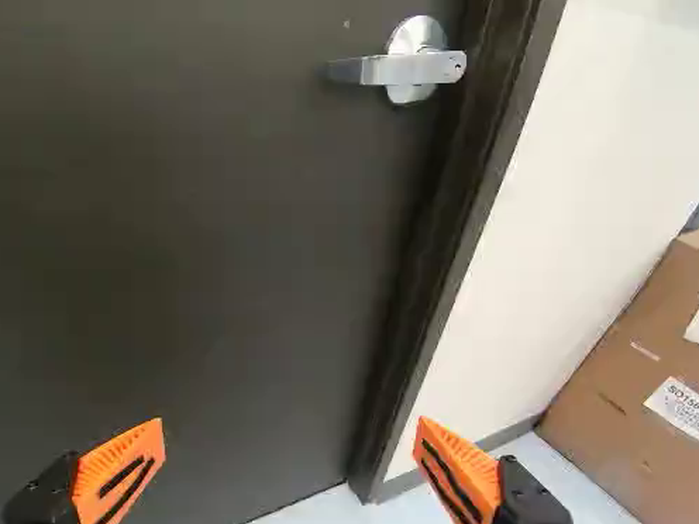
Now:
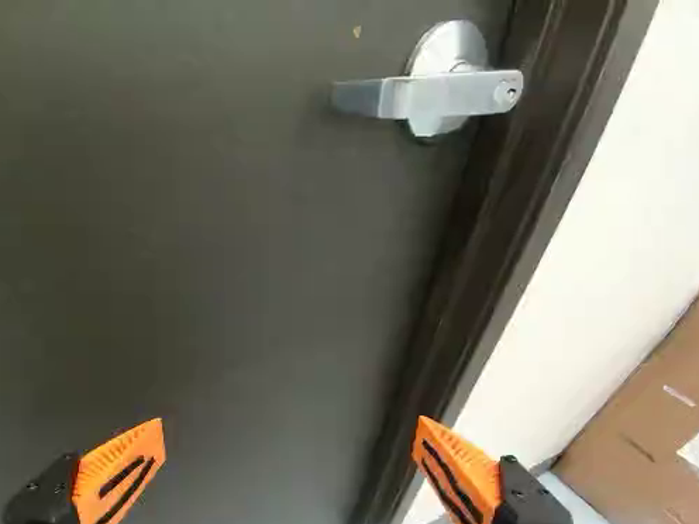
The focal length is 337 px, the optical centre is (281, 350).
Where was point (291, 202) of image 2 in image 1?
[298, 152]
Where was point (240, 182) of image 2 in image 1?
[261, 135]
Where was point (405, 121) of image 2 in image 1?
[383, 87]
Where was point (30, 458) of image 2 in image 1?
[93, 359]
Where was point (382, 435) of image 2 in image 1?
[374, 376]
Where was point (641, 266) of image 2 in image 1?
[595, 223]
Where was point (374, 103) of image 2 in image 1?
[357, 73]
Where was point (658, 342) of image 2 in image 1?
[627, 305]
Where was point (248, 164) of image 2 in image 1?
[268, 121]
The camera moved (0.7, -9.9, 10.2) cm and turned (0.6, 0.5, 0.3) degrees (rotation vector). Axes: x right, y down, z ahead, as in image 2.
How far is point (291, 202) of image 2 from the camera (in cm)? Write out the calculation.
Same point in image 1: (298, 152)
Lens distortion: small
With the camera's turn undone = (298, 152) rotated by (-0.6, -0.5, -0.3) degrees = (294, 157)
Shift in y = 157 - 202 = -45 px
Pixels from centre = 157 - 350 = -193 px
Depth = (focal length * move down - pixels from centre * move ahead) / shift = (337 * (-9.9) - (-193) * 10.2) / (-45) = (-3336.3 - (-1968.6)) / (-45) = -1367.7 / (-45) = 30.4 cm
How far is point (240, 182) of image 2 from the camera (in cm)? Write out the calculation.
Same point in image 1: (261, 135)
Lens distortion: small
With the camera's turn undone = (261, 135) rotated by (-0.6, -0.5, -0.3) degrees = (257, 140)
Shift in y = 140 - 182 = -42 px
Pixels from centre = 140 - 350 = -210 px
Depth = (focal length * move down - pixels from centre * move ahead) / shift = (337 * (-9.9) - (-210) * 10.2) / (-42) = (-3336.3 - (-2142)) / (-42) = -1194.3 / (-42) = 28.4 cm
